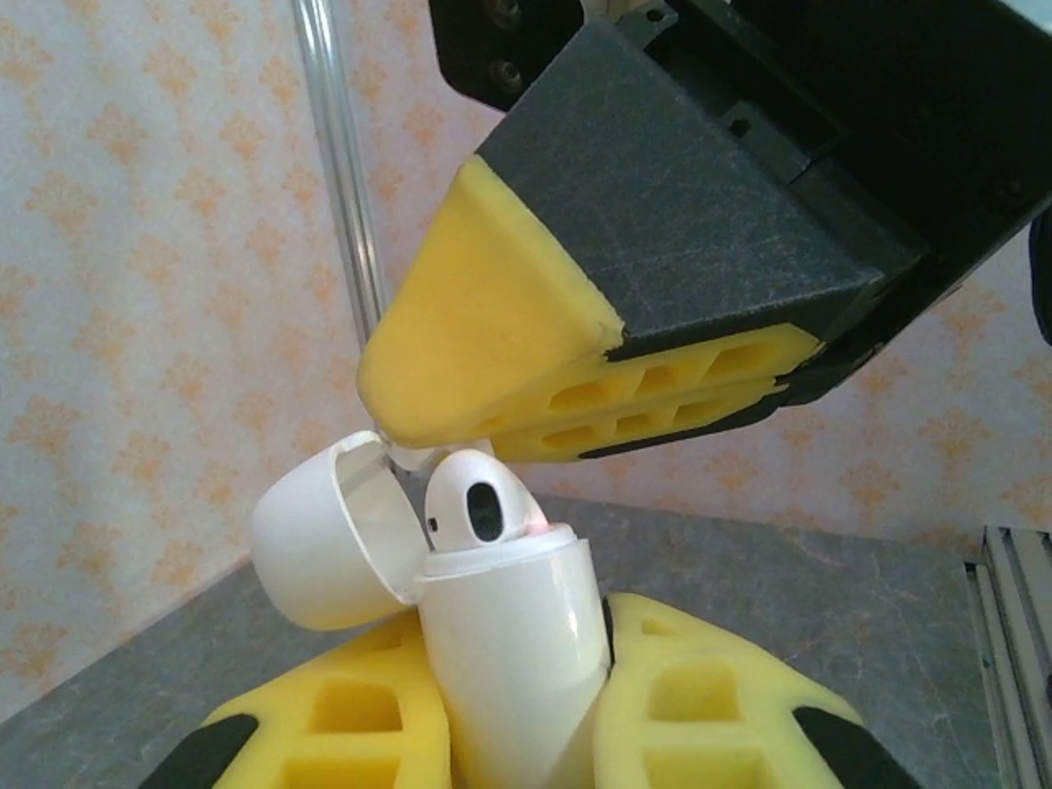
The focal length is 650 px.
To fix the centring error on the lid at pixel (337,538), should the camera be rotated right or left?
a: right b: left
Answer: b
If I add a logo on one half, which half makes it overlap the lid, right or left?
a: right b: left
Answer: b
